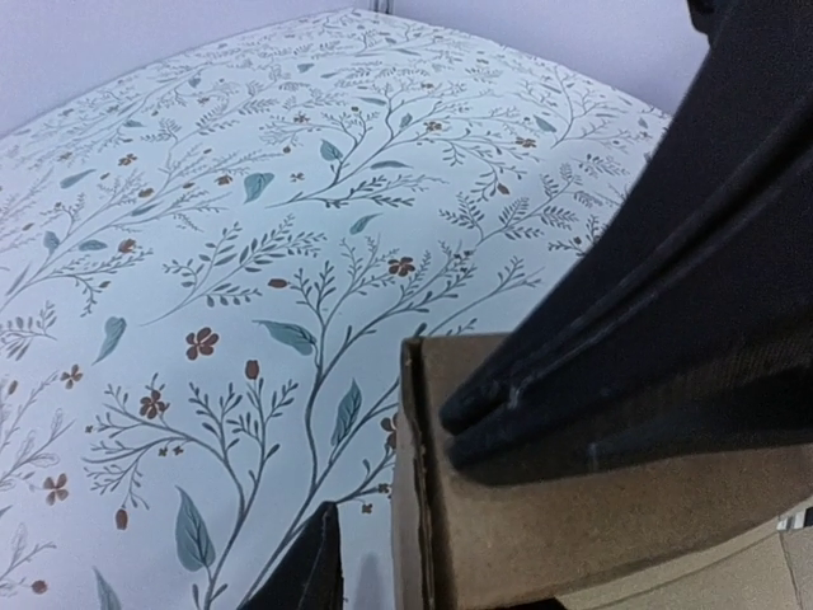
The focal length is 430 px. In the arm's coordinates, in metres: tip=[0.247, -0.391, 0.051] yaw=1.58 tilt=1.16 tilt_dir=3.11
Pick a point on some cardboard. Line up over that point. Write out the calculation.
Cardboard: pixel (475, 547)
Going straight down, the gripper lands at: (403, 523)
Offset right in the image ≈ 0.006 m
Offset up in the image ≈ -0.013 m
Image right, in the arm's axes = (cos(yaw), sin(yaw)) = (cos(1.58), sin(1.58)) = (-0.009, 1.000)
Image up, in the arm's axes = (-sin(yaw), cos(yaw)) = (-1.000, -0.009)
Move = offset right * image right + offset up * image up = 0.006 * (-0.009, 1.000) + (-0.013) * (-1.000, -0.009) = (0.013, 0.006) m
Goal = tip + move = (0.247, -0.391) + (0.013, 0.006) = (0.260, -0.385) m
Distance to move = sqrt(0.013^2 + 0.006^2) = 0.014 m
Already lined up (within 0.02 m)? 0.014 < 0.02, so yes
